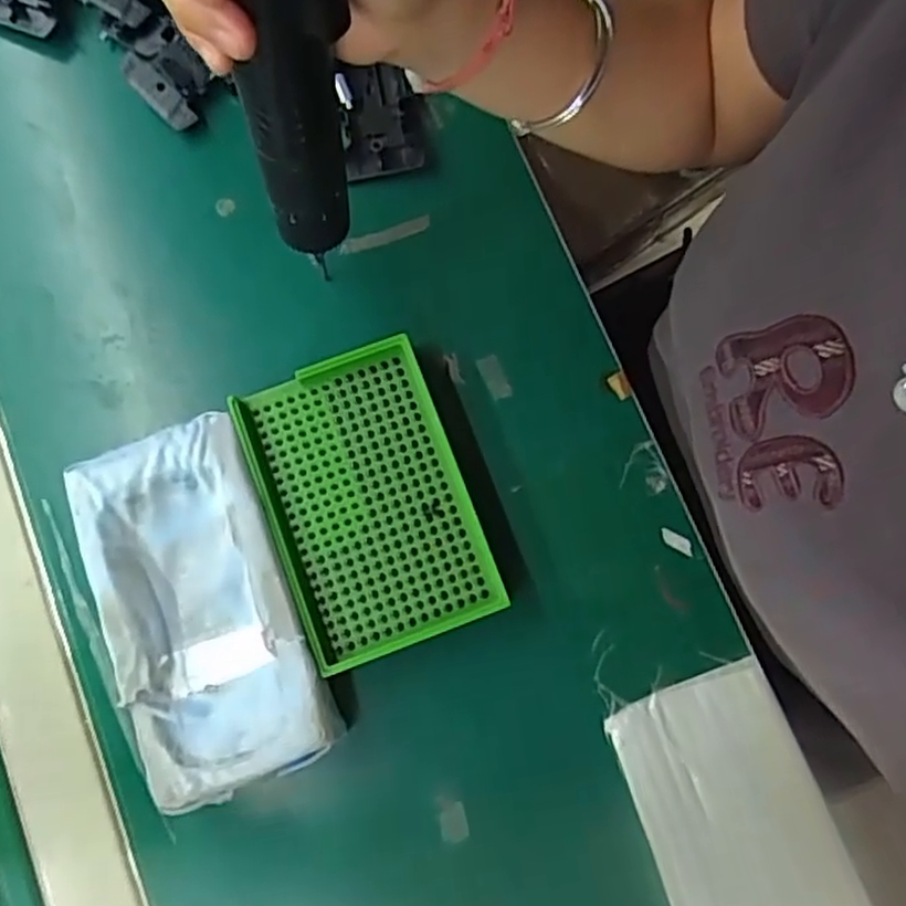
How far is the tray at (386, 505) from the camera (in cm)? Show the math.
Endpoints: (311, 366), (417, 644)
True size ≈ 14.1 cm
Size in the image = √((417 − 311)² + (644 − 366)²) = 298 px
Focal length ≈ 780 px
Distance = focal length × true size / size in the image = 780 × 14.1 / 298 = 36.9 cm
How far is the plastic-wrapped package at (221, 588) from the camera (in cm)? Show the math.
Endpoints: (130, 444), (254, 781)
True size ≈ 16.4 cm
Size in the image = √((254 − 130)² + (781 − 444)²) = 359 px
Distance = focal length × true size / size in the image = 780 × 16.4 / 359 = 35.6 cm
